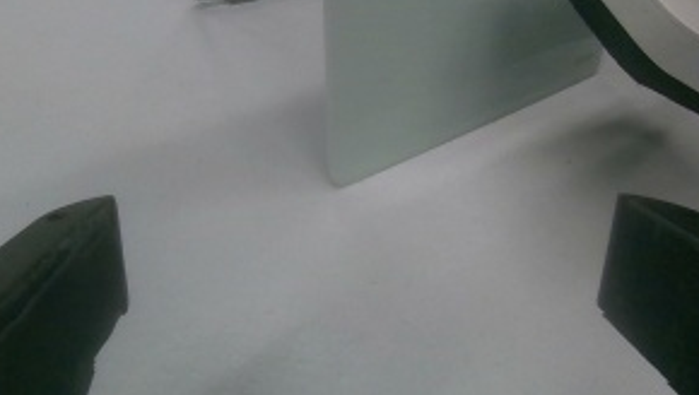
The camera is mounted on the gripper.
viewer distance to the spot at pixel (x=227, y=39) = 263 millimeters
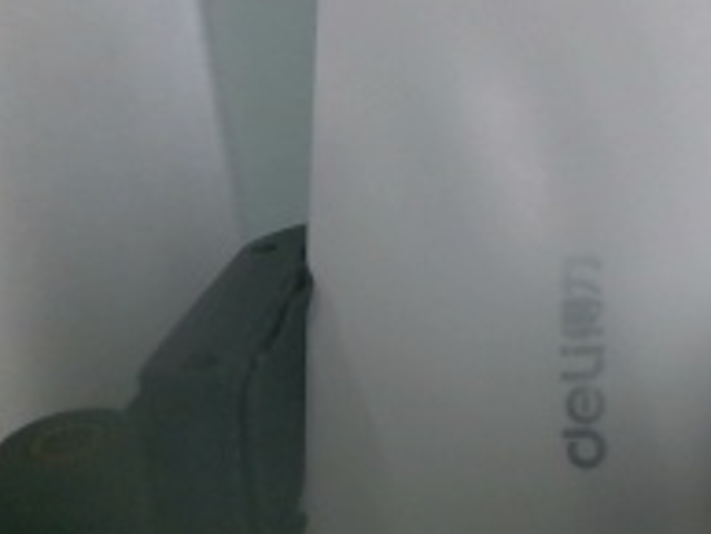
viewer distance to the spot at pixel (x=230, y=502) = 65 millimeters
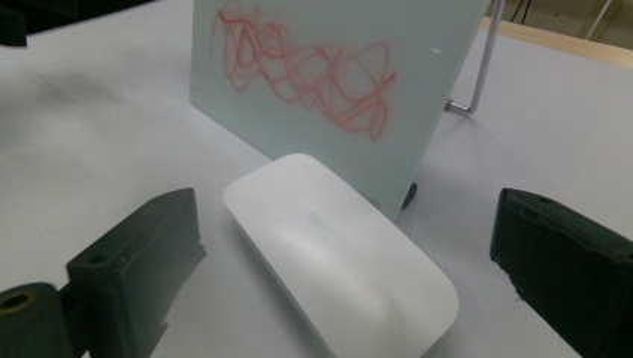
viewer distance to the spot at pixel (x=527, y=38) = 518 millimeters
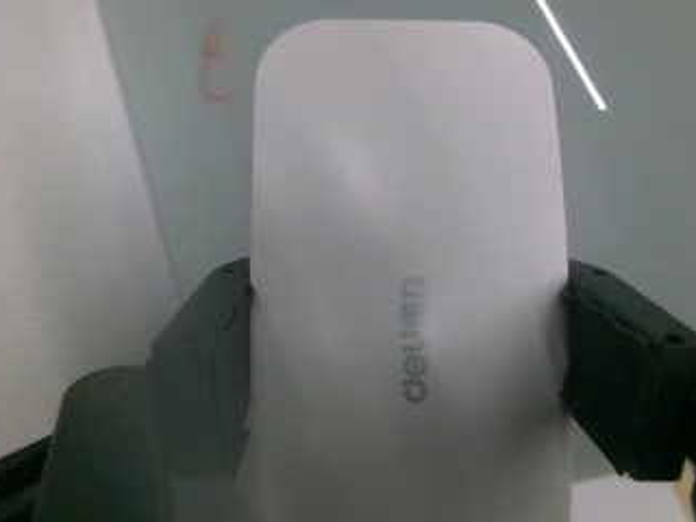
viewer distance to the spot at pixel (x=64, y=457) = 50 millimeters
